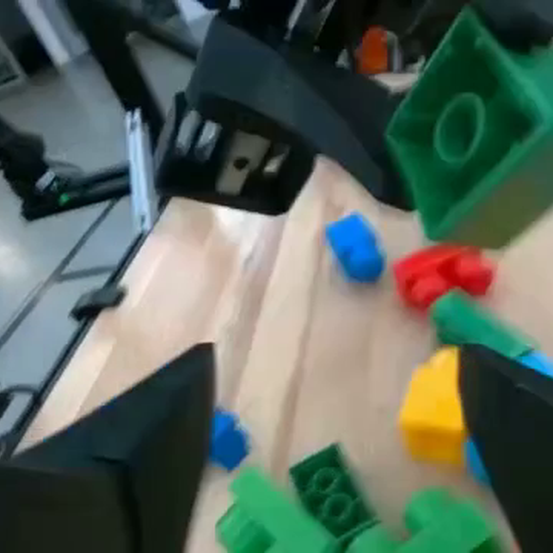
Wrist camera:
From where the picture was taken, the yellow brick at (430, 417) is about two hundred forty-eight millimetres away.
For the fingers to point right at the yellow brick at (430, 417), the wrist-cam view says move down.
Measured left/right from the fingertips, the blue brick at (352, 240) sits thirty-five millimetres to the right.
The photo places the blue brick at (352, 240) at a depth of three hundred eighty-one millimetres.
